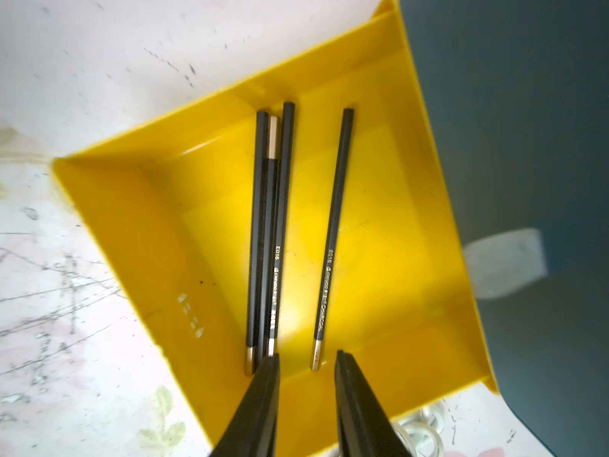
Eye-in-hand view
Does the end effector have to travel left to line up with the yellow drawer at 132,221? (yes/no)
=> yes
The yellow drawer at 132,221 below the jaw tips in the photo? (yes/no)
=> no
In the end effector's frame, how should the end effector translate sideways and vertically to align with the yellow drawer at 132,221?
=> left by 9.2 cm, up by 2.8 cm
